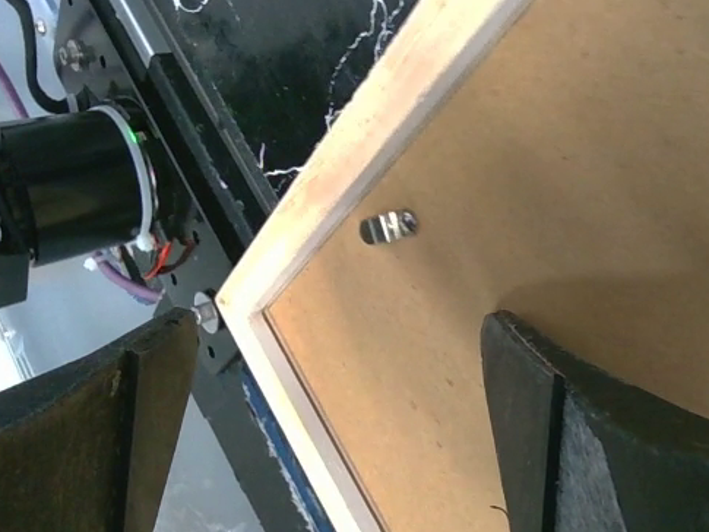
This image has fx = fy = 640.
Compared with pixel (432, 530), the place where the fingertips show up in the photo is higher.
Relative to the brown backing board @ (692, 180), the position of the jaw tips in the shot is lower.
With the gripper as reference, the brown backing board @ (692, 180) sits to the right.
